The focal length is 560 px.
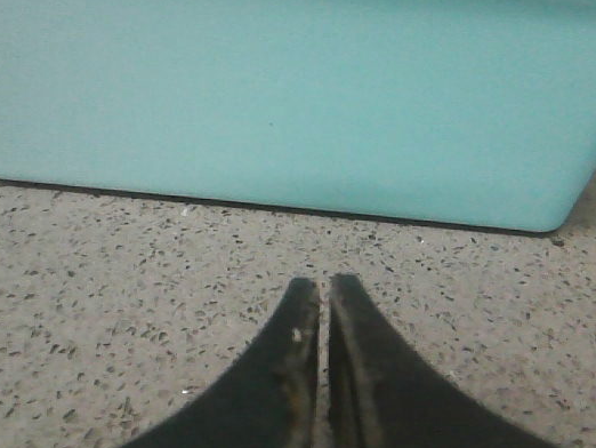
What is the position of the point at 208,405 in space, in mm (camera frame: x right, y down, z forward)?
(-11, 21, 69)

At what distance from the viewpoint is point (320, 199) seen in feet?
0.69

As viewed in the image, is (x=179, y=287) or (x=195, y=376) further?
(x=179, y=287)

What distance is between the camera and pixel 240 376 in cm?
7.6

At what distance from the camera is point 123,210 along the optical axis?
20.8cm

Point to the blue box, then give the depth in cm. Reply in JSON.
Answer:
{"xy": [301, 81], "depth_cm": 17.5}

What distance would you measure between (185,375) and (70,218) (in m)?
0.08

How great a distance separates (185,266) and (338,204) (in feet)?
0.20

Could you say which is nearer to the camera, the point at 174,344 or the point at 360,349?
the point at 360,349

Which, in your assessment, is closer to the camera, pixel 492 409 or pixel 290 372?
pixel 290 372

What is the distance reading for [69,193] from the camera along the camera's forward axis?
213 mm

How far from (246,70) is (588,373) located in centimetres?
14.0

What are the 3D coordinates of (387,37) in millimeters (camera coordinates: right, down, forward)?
(26, -55, 163)

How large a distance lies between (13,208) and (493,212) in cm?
17.3

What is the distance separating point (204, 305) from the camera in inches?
7.06

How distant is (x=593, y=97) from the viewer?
17.1 centimetres

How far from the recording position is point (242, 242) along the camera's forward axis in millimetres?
202

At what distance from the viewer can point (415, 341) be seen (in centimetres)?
17.5
